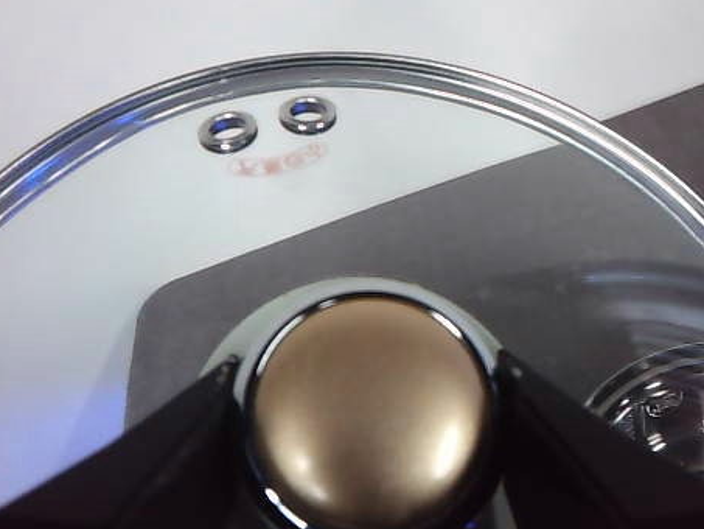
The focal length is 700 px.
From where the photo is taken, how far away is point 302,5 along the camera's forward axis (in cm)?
65.7

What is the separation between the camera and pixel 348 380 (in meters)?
0.108

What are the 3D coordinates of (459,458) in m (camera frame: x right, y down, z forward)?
(0.016, 0.028, 0.105)

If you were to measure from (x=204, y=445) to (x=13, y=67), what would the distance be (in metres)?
0.612

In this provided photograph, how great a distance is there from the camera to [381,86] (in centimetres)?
18.1

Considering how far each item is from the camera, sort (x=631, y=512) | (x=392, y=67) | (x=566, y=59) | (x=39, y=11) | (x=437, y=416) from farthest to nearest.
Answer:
(x=566, y=59) → (x=39, y=11) → (x=392, y=67) → (x=437, y=416) → (x=631, y=512)

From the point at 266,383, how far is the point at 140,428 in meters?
0.019

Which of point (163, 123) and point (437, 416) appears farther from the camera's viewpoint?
point (163, 123)

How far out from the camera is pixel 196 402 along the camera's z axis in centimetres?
11.0

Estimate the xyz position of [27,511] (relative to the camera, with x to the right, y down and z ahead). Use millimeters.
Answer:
(-34, 26, 77)

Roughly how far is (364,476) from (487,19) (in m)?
0.669

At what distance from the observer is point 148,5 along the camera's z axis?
2.071 ft

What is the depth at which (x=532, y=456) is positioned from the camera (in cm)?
10.5

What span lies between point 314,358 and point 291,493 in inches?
0.77

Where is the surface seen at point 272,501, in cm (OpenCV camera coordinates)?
(-1.2, 3.5, 10.5)

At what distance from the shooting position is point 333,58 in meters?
0.181

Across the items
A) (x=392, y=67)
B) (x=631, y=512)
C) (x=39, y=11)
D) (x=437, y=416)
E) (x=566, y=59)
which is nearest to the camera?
(x=631, y=512)

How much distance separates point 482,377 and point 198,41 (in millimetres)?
591

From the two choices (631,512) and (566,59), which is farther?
(566,59)

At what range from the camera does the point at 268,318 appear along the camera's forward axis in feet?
0.385

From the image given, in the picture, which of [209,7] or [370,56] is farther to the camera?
[209,7]

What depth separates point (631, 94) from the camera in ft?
2.407
